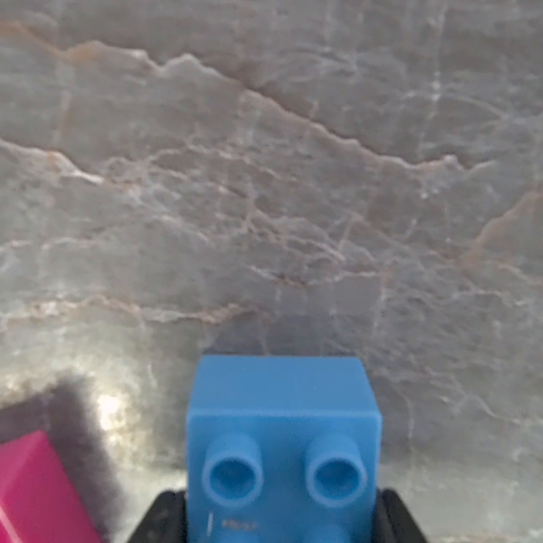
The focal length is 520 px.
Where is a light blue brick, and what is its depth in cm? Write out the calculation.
Position in the image: (281, 418)
Edges: (189, 530), (370, 530)
Size in the image = 370 - 189 = 181 px
Real size ≈ 3.0 cm
Distance from the camera = focal length × real size / size in the image = 520 × 3.0 / 181 = 8.6 cm
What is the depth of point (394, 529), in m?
0.083
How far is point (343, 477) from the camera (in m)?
0.084
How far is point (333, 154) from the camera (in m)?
0.091
